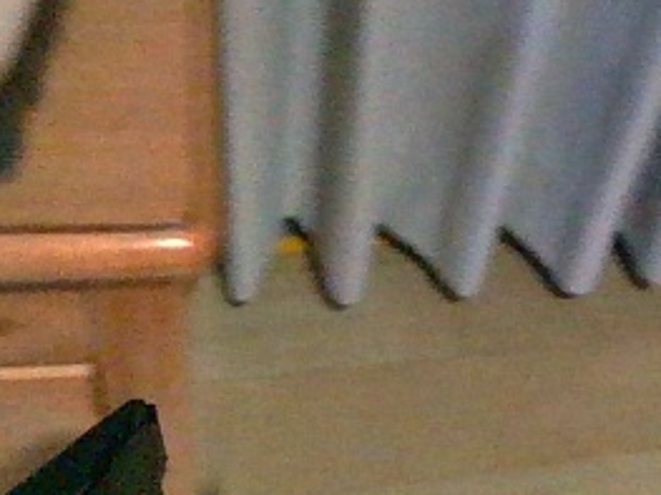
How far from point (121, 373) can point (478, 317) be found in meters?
0.62

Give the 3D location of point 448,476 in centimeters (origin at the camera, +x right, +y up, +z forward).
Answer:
(10.8, -20.6, 90.6)

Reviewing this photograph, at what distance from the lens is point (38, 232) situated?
1.271 feet

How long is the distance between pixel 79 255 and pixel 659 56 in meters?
0.60

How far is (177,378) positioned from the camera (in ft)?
1.53

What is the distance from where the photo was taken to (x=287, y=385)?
0.97 meters

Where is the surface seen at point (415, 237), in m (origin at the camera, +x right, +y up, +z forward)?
(0.090, 0.011, 1.044)

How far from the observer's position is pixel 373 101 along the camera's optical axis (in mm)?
840

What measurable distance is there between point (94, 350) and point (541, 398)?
2.009 ft

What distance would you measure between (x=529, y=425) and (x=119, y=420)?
0.89m

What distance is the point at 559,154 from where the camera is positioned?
97.0 centimetres

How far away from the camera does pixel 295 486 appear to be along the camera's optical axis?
0.90m

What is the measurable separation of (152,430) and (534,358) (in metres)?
0.93

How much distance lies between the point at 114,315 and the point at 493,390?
606 mm

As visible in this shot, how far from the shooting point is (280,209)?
0.95 metres

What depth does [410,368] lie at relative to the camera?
98.5cm

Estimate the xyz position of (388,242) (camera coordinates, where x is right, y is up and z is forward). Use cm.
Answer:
(6.4, 0.6, 108.2)

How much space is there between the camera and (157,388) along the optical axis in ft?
1.54
